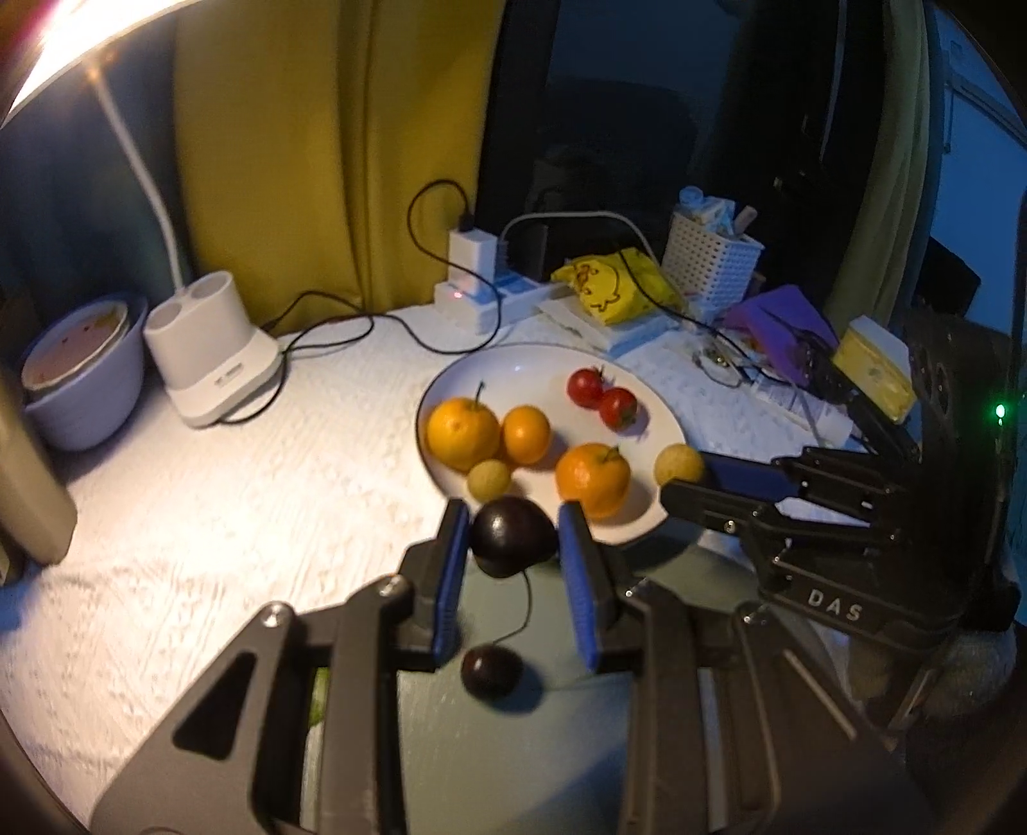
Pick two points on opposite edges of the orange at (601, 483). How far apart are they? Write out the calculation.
Real size: about 4.3 cm
Endpoints: (563, 455), (624, 500)
Apparent size = sqrt((624 - 563)^2 + (500 - 455)^2) = 76 px
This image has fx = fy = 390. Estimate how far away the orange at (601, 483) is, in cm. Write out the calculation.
Distance = focal length * real size / apparent size = 390 * 4.3 / 76 = 22.1 cm
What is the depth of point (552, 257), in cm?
38.5
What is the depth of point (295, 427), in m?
0.251
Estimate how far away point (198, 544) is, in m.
0.169
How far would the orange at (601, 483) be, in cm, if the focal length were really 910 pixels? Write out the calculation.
Distance = focal length * real size / apparent size = 910 * 4.3 / 76 = 51.5 cm
